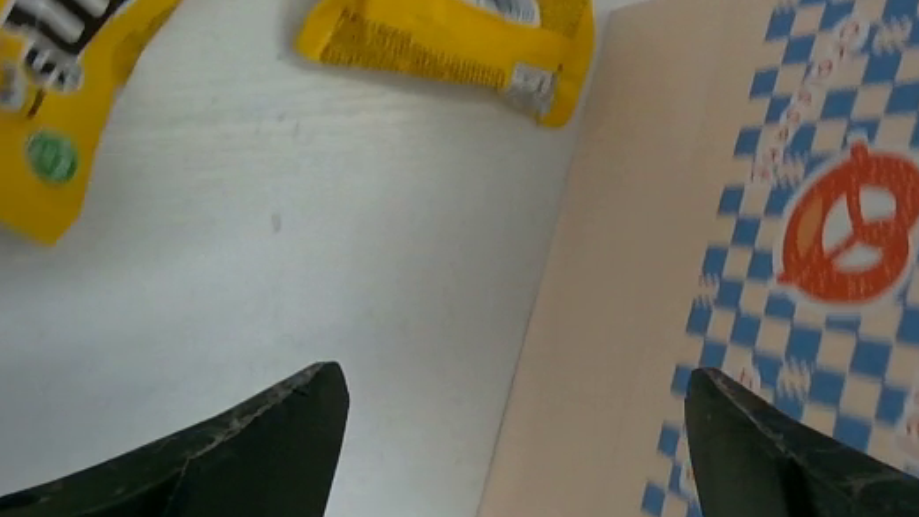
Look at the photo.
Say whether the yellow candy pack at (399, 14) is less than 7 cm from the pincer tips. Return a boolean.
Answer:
false
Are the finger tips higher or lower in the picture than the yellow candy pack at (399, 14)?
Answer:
lower
